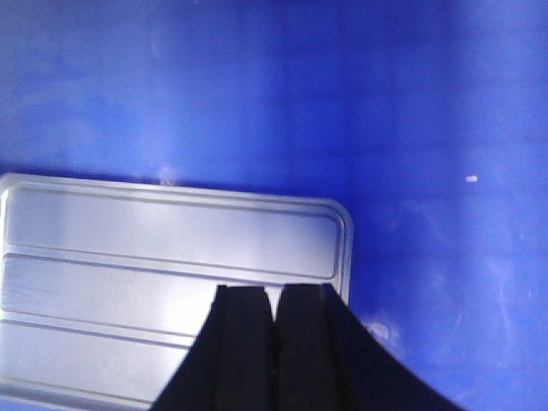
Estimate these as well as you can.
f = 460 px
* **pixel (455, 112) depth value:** 26.8 centimetres.
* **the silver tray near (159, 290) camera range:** 29.0 centimetres.
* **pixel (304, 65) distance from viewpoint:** 28.4 centimetres.
